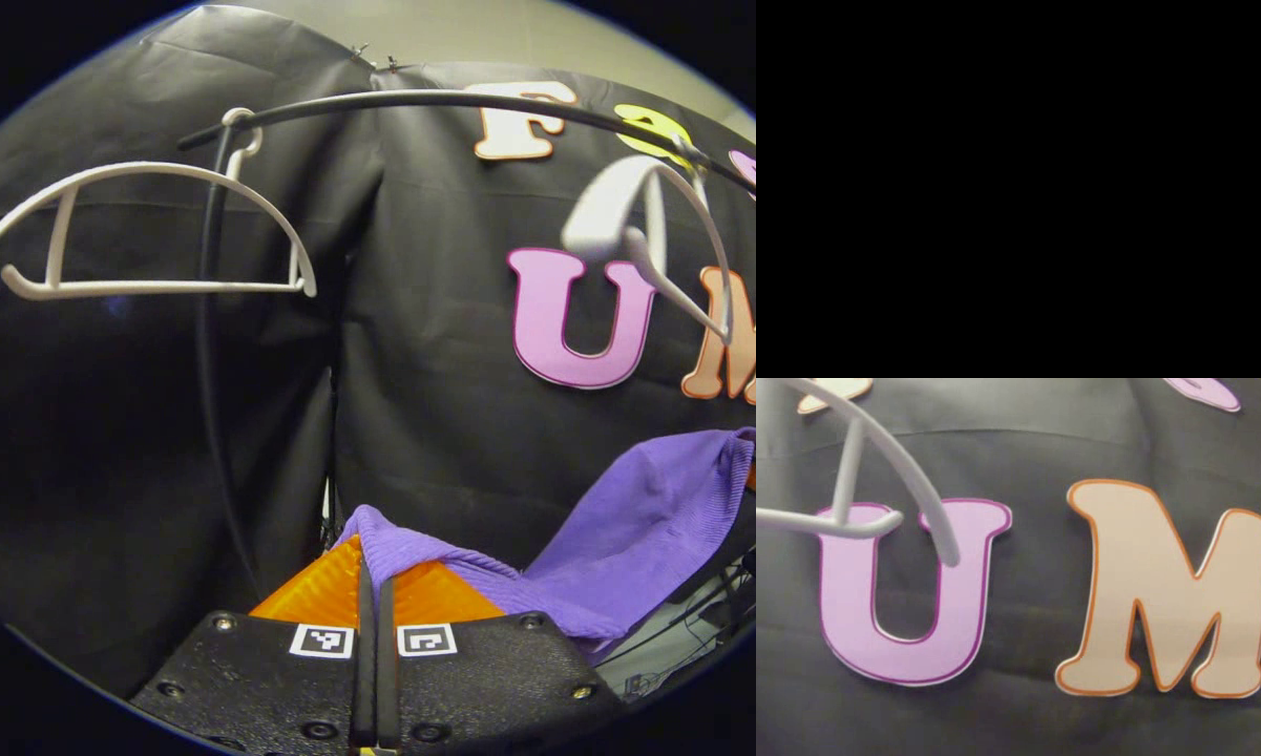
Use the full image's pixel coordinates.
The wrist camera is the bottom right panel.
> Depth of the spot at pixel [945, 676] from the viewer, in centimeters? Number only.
43.2
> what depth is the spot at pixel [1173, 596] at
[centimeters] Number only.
43.3
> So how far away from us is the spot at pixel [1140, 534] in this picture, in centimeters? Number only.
44.0
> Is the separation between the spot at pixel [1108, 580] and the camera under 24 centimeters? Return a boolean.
False
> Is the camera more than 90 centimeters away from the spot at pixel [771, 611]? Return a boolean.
False
